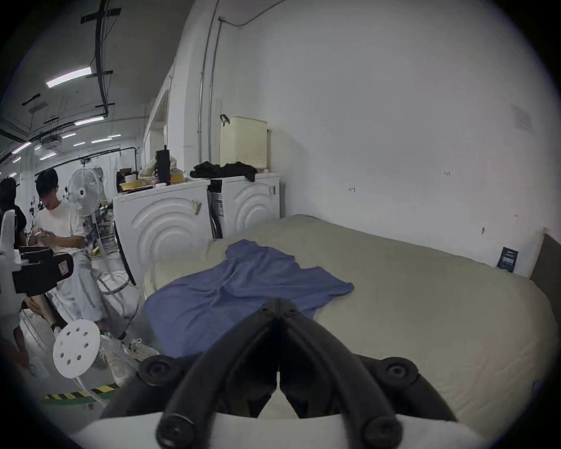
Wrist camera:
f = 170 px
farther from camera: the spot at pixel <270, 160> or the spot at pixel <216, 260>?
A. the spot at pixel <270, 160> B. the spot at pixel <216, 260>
A.
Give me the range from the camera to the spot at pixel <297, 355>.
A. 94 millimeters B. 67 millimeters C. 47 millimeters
B.
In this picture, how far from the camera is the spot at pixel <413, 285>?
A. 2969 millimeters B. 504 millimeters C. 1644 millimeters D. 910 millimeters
B.
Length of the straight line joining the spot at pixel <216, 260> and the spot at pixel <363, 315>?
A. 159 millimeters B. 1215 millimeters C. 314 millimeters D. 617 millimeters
D.
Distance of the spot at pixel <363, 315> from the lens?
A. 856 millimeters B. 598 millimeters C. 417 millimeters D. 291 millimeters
C.
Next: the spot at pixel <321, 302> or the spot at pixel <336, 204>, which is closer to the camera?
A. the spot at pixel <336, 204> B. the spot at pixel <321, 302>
B.
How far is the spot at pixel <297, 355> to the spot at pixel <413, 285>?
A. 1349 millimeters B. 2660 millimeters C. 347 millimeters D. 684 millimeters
D.
